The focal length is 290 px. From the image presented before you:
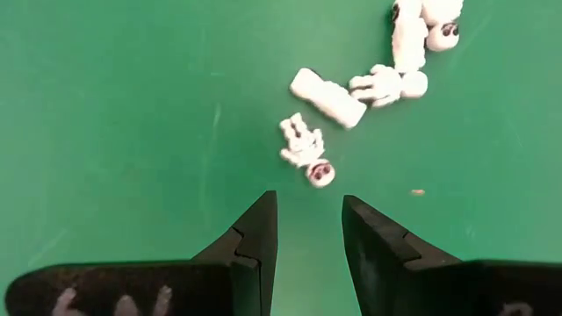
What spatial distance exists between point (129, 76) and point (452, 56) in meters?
0.156

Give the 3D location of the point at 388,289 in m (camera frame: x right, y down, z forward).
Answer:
(0.024, 0.030, 0.065)

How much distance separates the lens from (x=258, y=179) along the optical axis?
13.8 centimetres

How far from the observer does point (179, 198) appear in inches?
5.38

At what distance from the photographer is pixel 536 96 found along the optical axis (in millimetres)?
144

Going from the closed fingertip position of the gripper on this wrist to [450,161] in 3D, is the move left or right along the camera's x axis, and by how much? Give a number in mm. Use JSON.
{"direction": "right", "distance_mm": 74}

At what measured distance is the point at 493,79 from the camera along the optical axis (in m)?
0.142

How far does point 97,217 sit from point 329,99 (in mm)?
122

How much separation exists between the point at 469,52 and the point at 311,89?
84mm

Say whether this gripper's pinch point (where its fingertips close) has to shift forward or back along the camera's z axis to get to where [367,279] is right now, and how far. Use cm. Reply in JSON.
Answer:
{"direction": "back", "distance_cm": 3.2}

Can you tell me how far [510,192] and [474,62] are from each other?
0.070m

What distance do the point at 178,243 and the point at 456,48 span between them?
0.551 feet

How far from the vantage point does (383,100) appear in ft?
0.431

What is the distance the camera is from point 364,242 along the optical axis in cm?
7.7

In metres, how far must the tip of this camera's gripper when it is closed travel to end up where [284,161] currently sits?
0.035

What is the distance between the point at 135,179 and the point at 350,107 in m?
0.106

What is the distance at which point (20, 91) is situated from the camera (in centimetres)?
12.8

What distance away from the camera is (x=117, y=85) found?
13.0cm

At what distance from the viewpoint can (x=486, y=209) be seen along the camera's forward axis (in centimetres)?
14.8

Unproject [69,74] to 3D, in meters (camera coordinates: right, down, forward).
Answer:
(-0.098, -0.039, 0.129)

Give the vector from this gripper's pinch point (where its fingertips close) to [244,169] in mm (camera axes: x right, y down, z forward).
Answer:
(-29, -13, 28)

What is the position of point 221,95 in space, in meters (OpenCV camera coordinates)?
(-0.029, -0.030, 0.134)
